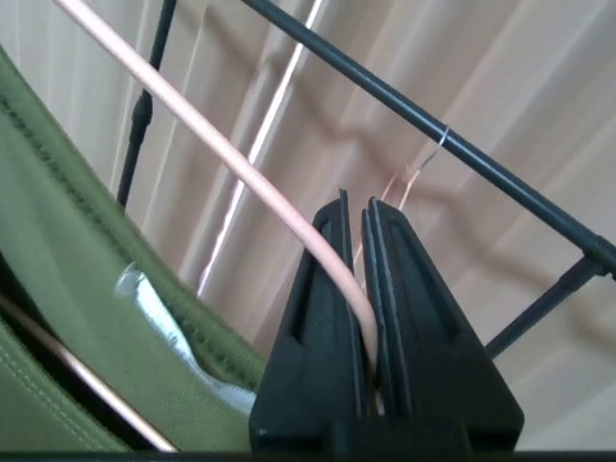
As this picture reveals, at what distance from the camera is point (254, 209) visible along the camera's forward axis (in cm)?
91.2

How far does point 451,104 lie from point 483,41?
0.328 ft

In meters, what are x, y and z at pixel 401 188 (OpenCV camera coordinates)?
(0.162, -0.074, 0.714)

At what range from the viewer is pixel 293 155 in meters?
0.80

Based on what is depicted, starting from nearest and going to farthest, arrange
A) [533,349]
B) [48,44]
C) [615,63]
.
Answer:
[615,63]
[533,349]
[48,44]

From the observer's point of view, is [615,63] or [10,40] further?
[10,40]

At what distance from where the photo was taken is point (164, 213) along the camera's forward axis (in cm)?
108.4

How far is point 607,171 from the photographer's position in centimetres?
54.2

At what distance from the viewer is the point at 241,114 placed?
0.82 meters

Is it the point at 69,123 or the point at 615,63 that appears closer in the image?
the point at 615,63

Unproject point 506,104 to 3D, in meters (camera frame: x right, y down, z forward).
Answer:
(0.289, -0.184, 0.592)

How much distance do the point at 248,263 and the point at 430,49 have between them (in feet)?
2.02

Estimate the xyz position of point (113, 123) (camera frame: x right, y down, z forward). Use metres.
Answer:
(-0.476, -0.264, 1.046)

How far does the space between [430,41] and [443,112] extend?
105 millimetres

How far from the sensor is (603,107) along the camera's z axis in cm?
51.6

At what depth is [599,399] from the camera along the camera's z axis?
688 millimetres

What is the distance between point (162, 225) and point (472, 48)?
854mm

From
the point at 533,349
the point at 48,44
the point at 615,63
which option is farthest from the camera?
the point at 48,44

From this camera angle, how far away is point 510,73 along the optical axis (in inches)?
22.20

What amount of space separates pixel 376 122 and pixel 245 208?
364 millimetres

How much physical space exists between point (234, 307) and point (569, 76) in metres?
0.89

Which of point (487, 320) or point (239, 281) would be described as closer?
point (487, 320)

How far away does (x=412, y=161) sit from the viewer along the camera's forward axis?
2.244 feet
